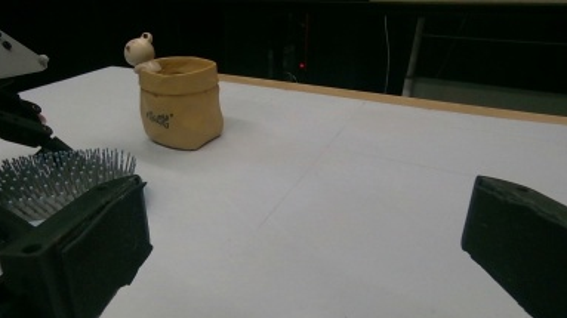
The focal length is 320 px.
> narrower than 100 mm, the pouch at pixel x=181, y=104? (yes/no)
Yes.
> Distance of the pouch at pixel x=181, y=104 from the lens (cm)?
~29.9 cm.
